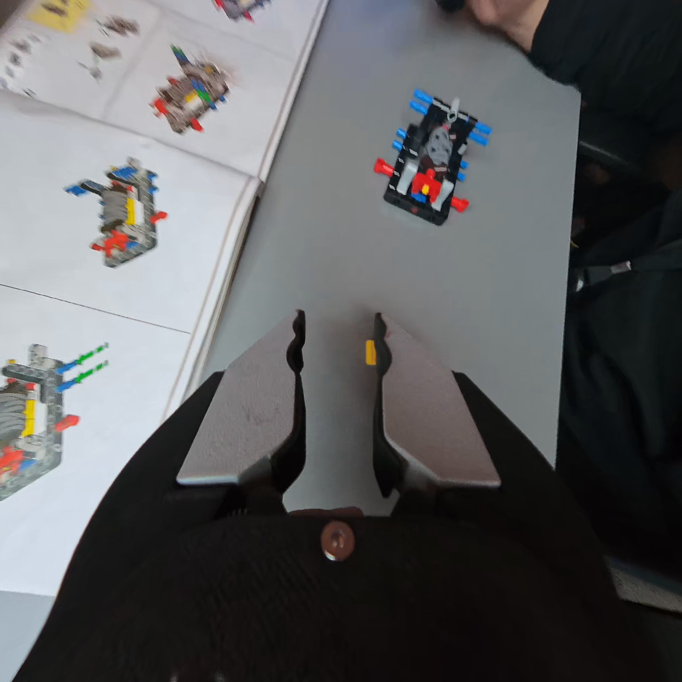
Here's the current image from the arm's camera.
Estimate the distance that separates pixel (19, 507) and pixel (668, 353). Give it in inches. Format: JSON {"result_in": 17.4}
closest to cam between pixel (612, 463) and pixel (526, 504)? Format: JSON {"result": "pixel (526, 504)"}
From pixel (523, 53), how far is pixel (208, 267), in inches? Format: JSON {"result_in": 17.6}
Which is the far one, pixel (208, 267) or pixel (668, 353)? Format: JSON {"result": "pixel (668, 353)"}
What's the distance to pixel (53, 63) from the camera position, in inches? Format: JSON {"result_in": 7.9}
